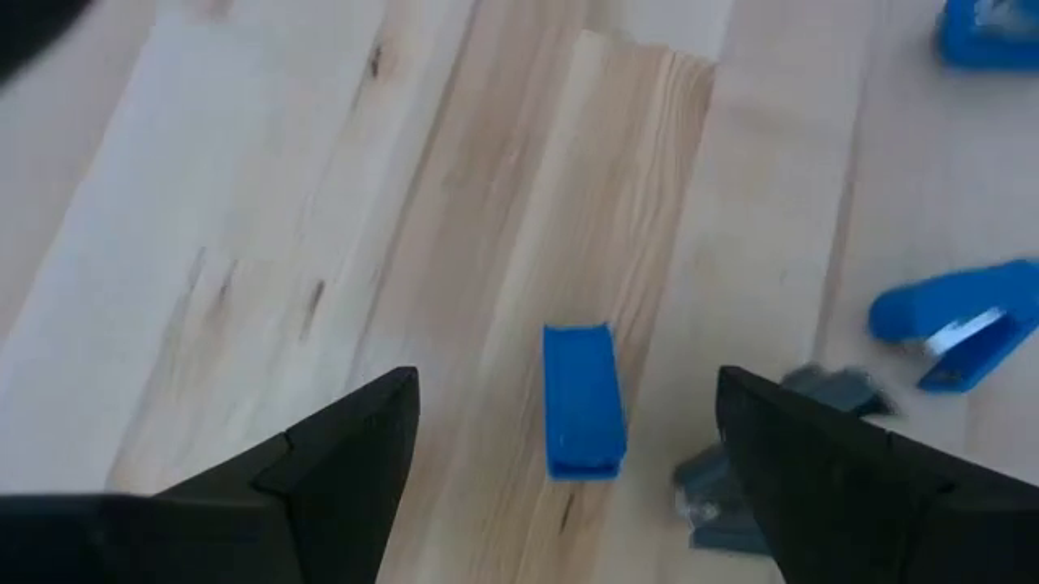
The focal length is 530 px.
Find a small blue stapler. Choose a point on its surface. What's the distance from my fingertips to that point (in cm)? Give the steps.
Where the fingertips would meet: at (571, 389), depth ≈ 11.0 cm
Small blue stapler: at (583, 399), depth ≈ 12.1 cm
Forward = object depth - fingertip depth = 12.1 - 11.0 = 1.1 cm
Right of the fingertips ≈ 0.4 cm
Down from the fingertips ≈ 0.5 cm
Total distance = √(forward² + right² + down²) = √(1.1² + 0.4² + 0.5²) = 1.3 cm
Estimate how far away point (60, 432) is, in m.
0.142
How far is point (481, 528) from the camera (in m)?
0.137
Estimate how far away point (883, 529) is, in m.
0.064
